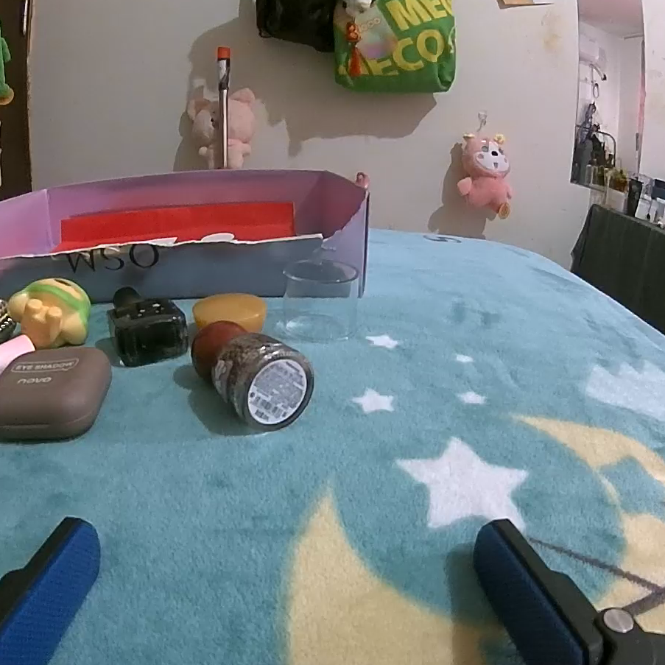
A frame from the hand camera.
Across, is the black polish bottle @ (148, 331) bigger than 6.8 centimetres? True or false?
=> False
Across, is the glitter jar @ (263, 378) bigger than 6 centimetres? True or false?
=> False
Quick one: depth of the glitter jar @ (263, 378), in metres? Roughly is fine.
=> 0.15 metres
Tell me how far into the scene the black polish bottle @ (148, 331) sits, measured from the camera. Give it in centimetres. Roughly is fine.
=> 20 centimetres
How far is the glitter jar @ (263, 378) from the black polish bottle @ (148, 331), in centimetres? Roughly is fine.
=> 7 centimetres
